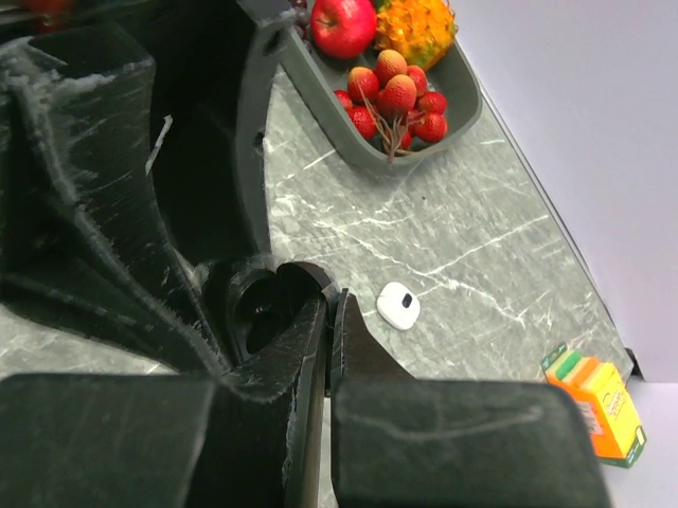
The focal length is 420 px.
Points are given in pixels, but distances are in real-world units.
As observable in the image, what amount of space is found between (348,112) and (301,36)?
4.23 inches

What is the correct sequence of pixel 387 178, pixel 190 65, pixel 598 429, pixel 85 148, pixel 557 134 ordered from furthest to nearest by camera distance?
1. pixel 557 134
2. pixel 598 429
3. pixel 387 178
4. pixel 190 65
5. pixel 85 148

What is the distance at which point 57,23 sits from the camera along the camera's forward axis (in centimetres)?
6.9

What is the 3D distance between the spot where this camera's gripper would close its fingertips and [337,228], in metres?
0.335

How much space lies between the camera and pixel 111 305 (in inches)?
4.91

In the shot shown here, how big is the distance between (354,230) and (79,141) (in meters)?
0.426

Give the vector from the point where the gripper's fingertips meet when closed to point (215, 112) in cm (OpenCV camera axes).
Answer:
(-3.0, -5.6, -3.6)

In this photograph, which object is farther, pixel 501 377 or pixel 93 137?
pixel 501 377

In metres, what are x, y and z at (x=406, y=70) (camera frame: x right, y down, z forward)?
(0.071, -0.216, 0.495)

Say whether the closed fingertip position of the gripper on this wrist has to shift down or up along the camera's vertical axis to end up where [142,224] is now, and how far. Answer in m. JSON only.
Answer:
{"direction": "up", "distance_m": 0.025}

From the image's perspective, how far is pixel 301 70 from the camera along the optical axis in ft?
1.498

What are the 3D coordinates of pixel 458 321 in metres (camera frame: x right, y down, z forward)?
(0.147, 0.092, 0.548)

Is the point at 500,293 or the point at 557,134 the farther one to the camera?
the point at 557,134

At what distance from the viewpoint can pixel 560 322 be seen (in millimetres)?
665

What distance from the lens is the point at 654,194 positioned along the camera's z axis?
2.019 ft

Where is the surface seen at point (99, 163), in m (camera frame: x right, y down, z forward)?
(-0.046, -0.016, 0.077)

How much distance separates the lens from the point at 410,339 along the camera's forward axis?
1.644ft

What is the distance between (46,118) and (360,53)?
1.758 ft

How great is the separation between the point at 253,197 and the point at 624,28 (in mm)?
628

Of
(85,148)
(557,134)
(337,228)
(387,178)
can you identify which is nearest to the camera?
(85,148)

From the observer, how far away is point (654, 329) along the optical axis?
2.354ft

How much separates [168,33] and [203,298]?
0.262 feet

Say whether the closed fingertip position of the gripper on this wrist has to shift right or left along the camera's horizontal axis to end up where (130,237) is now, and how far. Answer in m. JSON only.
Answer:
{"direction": "left", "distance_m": 0.044}

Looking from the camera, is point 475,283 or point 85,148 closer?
point 85,148

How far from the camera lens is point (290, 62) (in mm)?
465

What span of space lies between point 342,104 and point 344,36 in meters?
0.082

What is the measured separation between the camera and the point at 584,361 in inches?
24.36
